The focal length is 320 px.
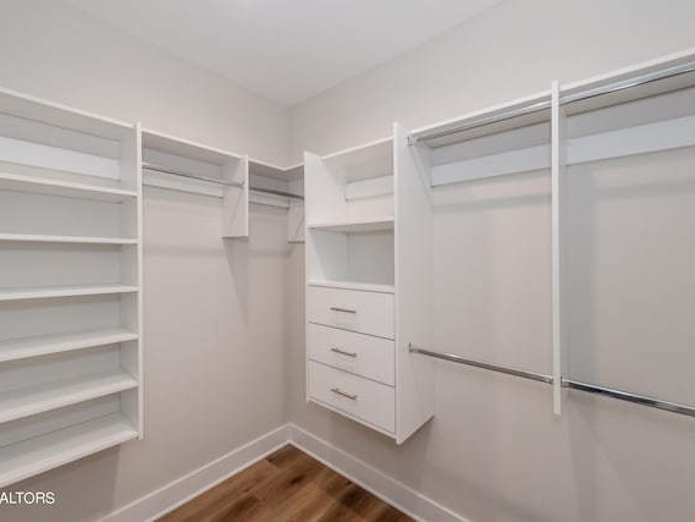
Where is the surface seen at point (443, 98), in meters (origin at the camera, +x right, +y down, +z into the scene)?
(0.50, -0.86, 1.69)

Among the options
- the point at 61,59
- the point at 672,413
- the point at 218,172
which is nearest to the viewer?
the point at 672,413

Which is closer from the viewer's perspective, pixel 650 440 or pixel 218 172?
pixel 650 440

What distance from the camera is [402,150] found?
4.90ft

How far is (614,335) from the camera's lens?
4.14ft

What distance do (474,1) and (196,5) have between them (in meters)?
1.32

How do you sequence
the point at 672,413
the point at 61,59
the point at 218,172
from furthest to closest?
1. the point at 218,172
2. the point at 61,59
3. the point at 672,413

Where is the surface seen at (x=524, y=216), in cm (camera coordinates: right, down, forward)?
(79, -20, 146)

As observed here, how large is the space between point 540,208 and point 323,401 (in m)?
1.46

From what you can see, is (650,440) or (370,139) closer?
(650,440)

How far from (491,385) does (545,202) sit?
0.88m

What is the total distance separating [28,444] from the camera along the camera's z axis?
1.31 meters

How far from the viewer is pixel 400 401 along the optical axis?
1480mm

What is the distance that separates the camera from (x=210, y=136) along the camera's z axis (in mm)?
2016

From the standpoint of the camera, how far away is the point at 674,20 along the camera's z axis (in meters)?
1.16

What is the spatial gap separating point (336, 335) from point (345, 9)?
5.35 ft

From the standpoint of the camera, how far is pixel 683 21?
3.77 feet

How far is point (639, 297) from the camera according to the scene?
1.22 m

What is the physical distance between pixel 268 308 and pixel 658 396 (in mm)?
2083

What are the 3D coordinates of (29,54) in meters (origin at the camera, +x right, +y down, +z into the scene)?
(-1.42, -0.92, 1.36)

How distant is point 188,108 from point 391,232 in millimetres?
1455

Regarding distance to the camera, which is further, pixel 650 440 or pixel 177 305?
pixel 177 305

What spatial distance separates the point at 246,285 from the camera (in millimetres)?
2206
